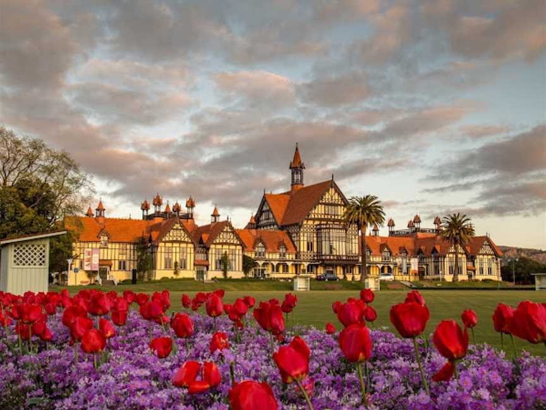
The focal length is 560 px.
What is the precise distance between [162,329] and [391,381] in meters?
5.17

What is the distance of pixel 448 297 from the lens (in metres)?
34.9

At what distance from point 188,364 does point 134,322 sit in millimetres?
6962

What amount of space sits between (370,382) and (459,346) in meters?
2.30

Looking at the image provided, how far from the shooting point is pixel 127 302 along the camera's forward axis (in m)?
9.31

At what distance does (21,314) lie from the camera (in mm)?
7680

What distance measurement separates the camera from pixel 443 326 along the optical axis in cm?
394

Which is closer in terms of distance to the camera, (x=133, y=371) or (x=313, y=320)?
(x=133, y=371)

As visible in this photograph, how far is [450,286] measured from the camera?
7525 cm

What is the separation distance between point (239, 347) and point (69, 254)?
54506mm

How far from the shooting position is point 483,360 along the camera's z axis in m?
6.38

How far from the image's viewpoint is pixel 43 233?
2791 cm

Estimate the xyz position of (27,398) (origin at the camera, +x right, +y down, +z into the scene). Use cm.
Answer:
(-272, 214, 621)

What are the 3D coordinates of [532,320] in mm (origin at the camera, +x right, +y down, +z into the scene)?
(1950, 867, 4219)

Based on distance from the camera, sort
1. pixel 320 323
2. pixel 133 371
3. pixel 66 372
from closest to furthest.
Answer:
pixel 133 371, pixel 66 372, pixel 320 323

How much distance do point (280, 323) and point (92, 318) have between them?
22.3 ft

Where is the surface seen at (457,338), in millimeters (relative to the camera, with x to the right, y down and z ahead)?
(1289, 932, 3914)

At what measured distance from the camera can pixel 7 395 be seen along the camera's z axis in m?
6.65

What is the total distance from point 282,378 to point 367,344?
2.25 ft

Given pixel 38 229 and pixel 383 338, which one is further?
pixel 38 229

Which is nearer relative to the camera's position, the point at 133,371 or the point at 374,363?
the point at 133,371

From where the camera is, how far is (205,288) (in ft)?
199

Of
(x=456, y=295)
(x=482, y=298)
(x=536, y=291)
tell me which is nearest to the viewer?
(x=482, y=298)
